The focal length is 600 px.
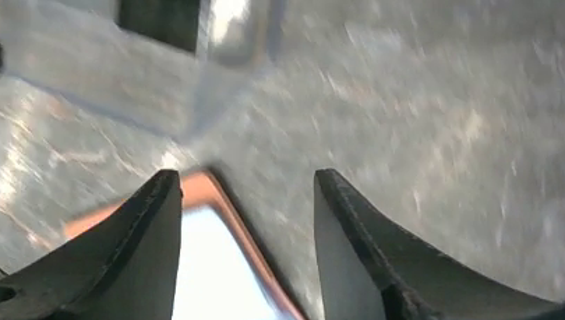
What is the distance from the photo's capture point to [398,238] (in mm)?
100

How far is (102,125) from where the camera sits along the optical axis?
0.901ft

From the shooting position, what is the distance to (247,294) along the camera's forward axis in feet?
0.908

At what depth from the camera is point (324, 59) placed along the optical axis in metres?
0.219

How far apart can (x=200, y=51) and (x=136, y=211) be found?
5.32 inches

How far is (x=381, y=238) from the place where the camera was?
0.099 m

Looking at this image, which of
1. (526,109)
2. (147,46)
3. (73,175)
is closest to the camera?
(526,109)

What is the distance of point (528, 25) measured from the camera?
18.8cm

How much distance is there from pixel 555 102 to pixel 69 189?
226 millimetres

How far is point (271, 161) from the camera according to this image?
0.249 meters

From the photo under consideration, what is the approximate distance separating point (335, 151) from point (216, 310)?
105 mm

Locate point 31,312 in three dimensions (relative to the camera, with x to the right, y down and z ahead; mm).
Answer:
(-26, 16, 63)

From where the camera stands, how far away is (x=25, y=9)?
259mm

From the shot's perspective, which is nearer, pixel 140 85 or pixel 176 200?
pixel 176 200

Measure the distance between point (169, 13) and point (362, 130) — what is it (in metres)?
0.084

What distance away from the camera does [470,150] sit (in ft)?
0.706

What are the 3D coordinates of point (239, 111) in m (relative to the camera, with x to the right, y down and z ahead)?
(-0.018, -0.020, 0.243)

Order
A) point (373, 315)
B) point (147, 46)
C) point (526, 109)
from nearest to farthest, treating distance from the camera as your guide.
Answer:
point (373, 315), point (526, 109), point (147, 46)

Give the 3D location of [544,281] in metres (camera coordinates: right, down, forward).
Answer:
(0.096, 0.044, 0.229)

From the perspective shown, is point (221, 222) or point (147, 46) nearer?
point (147, 46)

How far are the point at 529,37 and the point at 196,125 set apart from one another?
13.3cm

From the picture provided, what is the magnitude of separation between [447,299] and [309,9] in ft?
0.509

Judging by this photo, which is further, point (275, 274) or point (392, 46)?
point (275, 274)
